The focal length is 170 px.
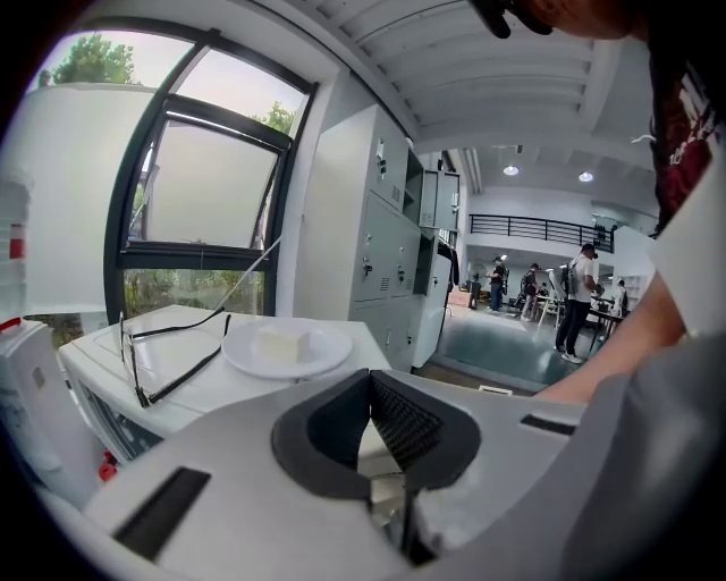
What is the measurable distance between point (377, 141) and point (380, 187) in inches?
8.19

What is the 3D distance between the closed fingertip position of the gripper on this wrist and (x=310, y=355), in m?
0.091

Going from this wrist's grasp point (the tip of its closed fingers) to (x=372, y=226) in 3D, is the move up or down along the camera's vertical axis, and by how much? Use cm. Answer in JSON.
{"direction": "up", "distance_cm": 29.8}

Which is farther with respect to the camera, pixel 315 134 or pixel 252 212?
pixel 252 212

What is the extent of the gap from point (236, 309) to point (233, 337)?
1.346 metres

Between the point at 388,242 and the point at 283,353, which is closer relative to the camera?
the point at 283,353

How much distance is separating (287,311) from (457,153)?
5.943m

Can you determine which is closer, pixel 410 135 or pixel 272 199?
pixel 272 199

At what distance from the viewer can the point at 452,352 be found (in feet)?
5.737

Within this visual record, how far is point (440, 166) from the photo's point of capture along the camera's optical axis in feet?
8.061

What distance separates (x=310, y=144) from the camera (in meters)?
0.833

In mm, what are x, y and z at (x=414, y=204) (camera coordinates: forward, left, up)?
(1051, -326, 548)

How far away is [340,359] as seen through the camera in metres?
0.169

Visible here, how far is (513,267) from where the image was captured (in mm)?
4411

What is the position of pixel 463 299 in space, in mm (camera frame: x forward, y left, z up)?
(4581, -2846, -349)

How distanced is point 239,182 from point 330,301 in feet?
3.398

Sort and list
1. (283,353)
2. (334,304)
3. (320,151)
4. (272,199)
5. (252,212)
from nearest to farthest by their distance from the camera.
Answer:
(283,353)
(334,304)
(320,151)
(272,199)
(252,212)

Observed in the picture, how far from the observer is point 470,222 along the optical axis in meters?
5.284

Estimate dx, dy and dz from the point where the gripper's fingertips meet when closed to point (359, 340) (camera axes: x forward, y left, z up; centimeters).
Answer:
(13.1, 1.7, -2.5)

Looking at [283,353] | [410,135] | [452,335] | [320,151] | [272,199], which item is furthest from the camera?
[452,335]

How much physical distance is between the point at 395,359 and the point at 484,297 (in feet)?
17.962

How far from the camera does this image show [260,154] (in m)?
0.863

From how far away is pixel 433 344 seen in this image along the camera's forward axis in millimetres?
1687

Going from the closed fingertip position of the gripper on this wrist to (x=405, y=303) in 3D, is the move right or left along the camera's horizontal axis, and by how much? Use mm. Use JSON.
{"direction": "right", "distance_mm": 238}

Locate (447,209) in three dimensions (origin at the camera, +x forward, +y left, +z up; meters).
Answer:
(0.990, -0.530, 0.504)

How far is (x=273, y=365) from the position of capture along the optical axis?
0.456 feet

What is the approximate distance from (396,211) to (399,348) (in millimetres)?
848
